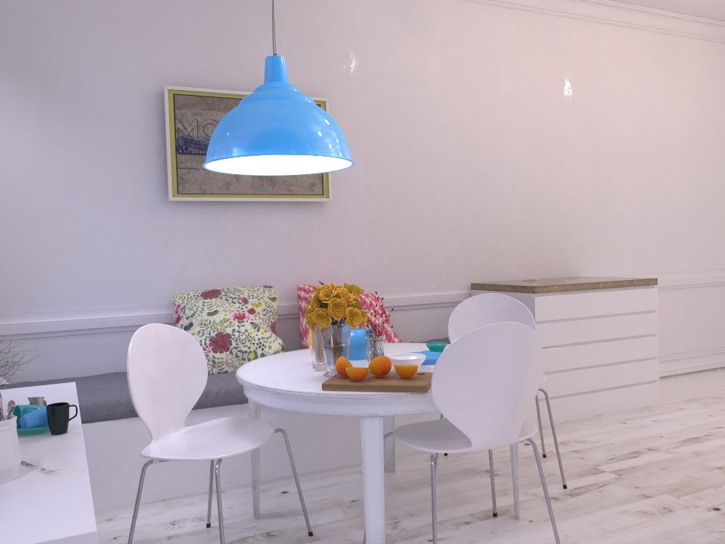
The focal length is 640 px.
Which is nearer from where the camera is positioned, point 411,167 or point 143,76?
point 143,76

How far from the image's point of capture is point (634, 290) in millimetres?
4178

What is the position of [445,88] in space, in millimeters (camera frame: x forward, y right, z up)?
(4362, 563, 1241)

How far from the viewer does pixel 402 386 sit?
79.8 inches

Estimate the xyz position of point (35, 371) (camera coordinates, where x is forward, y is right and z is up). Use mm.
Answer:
(3321, -1688, -511)

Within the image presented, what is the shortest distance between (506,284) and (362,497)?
181 centimetres

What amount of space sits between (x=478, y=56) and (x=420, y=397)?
10.3 ft

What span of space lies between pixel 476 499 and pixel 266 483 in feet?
3.23

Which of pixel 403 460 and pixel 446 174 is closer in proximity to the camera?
pixel 403 460

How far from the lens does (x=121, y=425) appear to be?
2800 mm

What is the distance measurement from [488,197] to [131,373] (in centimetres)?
303

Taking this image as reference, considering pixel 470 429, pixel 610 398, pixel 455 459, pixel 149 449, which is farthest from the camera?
pixel 610 398

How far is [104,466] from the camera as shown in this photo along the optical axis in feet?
9.10

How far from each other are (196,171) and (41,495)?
255 centimetres

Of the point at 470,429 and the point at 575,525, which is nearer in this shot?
the point at 470,429

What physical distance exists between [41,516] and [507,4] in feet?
14.6

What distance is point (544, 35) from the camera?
15.5ft

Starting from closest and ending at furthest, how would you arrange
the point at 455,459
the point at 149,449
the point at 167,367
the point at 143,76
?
the point at 149,449 < the point at 167,367 < the point at 455,459 < the point at 143,76

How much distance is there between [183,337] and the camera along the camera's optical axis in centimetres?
244

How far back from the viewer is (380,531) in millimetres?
2069

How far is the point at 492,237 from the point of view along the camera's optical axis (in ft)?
14.9

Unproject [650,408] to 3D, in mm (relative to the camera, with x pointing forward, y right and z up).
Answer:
(4200, 1883, -888)

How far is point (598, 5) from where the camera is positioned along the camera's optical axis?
490cm
